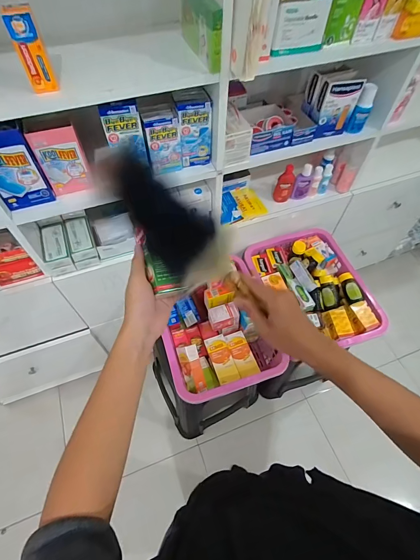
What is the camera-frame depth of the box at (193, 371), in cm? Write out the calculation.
Opposite edges: (186, 346), (198, 393)
Real size across the view ≈ 13.5 cm
Size in pixels = √((198 − 186)² + (393 − 346)²) = 49 px
Focal length ≈ 300 px
Distance = focal length × real size / size in pixels = 300 × 13.5 / 49 = 82.7 cm
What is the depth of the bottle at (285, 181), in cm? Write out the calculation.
Opposite edges: (291, 164), (278, 203)
Real size across the view ≈ 12.7 cm
Size in pixels = √((291 − 278)² + (203 − 164)²) = 41 px
Distance = focal length × real size / size in pixels = 300 × 12.7 / 41 = 92.9 cm
